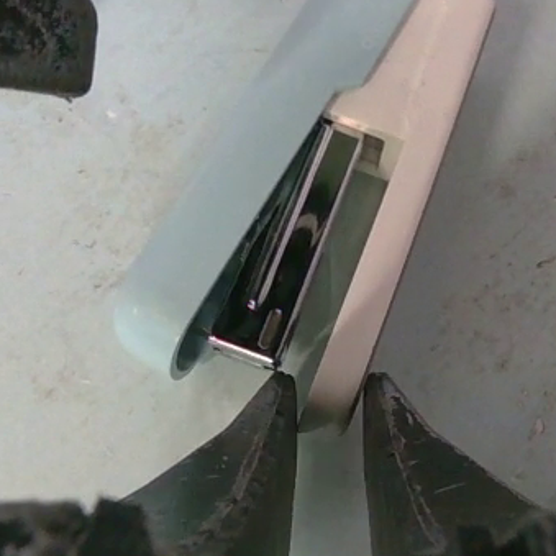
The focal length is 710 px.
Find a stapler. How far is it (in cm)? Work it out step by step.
Location: (264, 276)
Opposite edges: (212, 141), (419, 220)
Span in pixels = √((419 - 212)² + (220 - 141)²) = 222 px
Real span ≈ 4.4 cm
Distance = focal length × real span / span in pixels = 710 × 4.4 / 222 = 14.1 cm
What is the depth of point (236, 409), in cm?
15.4
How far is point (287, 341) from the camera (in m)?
0.14
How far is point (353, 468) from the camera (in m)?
0.15
